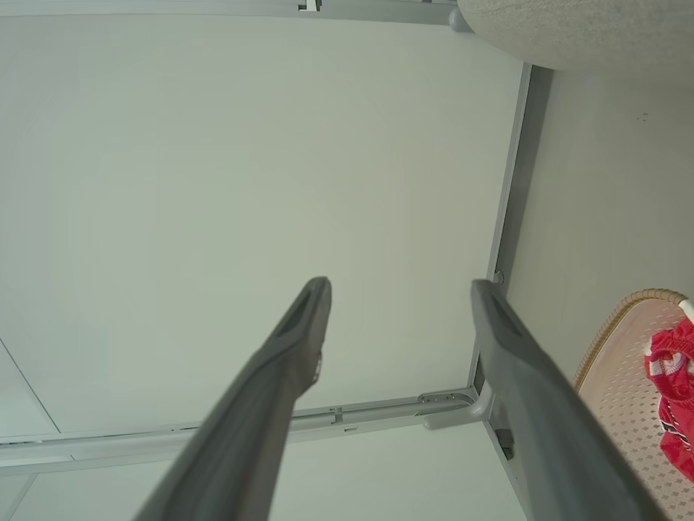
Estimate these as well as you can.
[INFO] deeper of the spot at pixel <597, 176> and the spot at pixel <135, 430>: spot at pixel <135, 430>
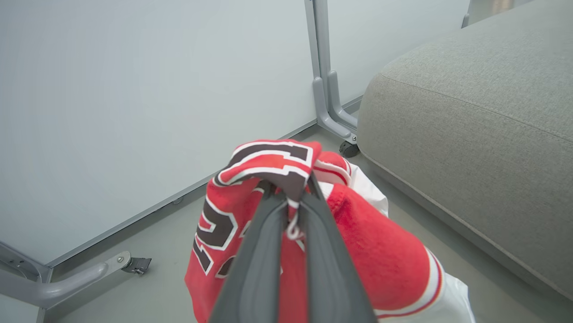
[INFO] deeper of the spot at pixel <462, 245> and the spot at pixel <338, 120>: spot at pixel <338, 120>
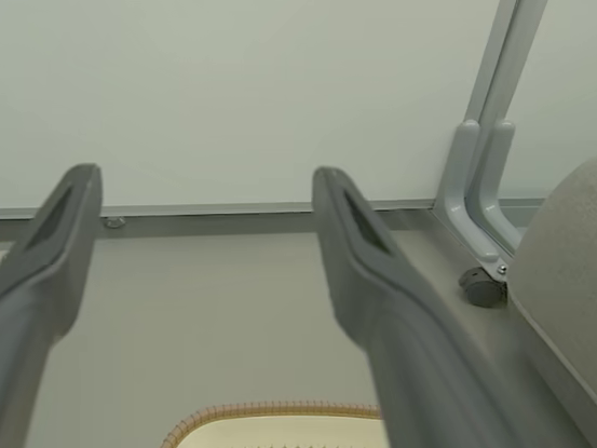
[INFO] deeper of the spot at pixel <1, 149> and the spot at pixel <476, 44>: spot at pixel <476, 44>
